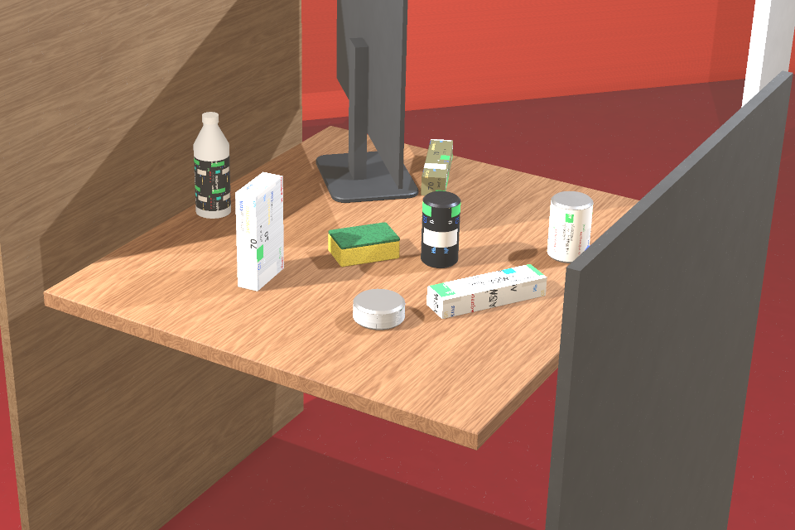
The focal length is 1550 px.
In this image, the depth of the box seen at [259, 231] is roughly 2.6 metres.
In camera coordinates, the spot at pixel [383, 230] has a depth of 2.8 metres.
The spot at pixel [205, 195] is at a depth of 2.9 metres.
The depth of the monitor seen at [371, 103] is 2.9 metres.
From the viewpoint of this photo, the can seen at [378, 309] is 2.5 metres away.
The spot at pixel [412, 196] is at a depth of 3.0 metres.
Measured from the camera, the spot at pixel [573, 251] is 2.7 metres away.
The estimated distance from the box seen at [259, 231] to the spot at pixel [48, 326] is 0.5 metres.
